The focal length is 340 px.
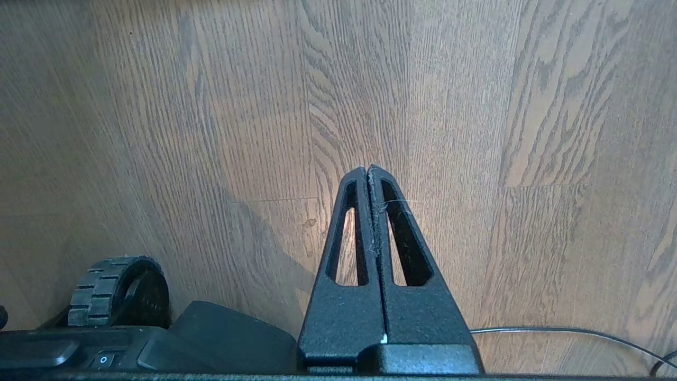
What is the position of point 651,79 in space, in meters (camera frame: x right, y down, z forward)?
(0.373, -0.136, 0.404)

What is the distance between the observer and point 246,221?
1.619 ft

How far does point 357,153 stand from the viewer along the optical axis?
44.6 centimetres

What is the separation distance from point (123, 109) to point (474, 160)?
17.92 inches

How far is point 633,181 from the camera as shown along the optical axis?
18.02 inches

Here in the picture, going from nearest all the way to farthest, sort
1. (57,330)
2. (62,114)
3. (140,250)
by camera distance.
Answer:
(57,330) → (62,114) → (140,250)

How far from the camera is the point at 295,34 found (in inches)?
15.38

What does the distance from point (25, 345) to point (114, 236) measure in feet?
0.627

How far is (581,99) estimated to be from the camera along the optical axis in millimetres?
413

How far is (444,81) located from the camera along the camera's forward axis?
0.406 m

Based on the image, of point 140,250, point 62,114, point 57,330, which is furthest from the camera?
point 140,250

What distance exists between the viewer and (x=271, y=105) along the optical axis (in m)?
0.425

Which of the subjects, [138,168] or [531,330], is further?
[531,330]

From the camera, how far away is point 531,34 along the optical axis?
38.4 cm

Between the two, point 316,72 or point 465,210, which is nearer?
point 316,72

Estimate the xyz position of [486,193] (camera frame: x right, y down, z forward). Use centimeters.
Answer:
(20.0, 0.1, 46.2)

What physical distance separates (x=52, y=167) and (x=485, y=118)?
1.906 ft

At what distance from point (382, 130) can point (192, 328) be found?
0.353m

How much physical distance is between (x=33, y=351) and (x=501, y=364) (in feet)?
2.148

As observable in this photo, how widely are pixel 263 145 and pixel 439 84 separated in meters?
0.234

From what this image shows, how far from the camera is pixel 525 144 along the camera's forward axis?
43.5 cm

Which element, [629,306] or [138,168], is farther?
[629,306]

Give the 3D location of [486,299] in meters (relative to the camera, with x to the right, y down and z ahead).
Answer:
(0.230, 0.167, 0.533)
